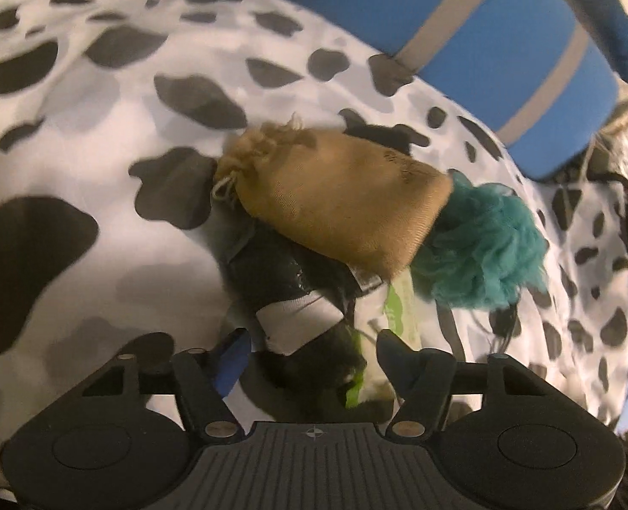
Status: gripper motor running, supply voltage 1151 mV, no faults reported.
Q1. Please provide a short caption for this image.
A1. Gripper facing assorted items on spotted cloth

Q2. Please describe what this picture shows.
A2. A black gripper faces a small pile of items, including a tan drawstring pouch, a dark wrapped object and a teal mesh pouf, on a white cloth with dark spots, with a blue cylindrical object behind them.

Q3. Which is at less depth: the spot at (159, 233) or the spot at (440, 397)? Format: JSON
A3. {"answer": "spot at (440, 397)"}

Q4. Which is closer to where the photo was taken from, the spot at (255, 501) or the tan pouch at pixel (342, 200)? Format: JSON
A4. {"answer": "spot at (255, 501)"}

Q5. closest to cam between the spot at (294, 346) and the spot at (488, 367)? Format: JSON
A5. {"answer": "spot at (488, 367)"}

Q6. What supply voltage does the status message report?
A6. The reported supply voltage is 1151 mV.

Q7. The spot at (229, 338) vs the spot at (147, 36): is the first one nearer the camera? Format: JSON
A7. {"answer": true}

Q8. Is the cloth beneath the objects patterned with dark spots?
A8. Yes, it is.

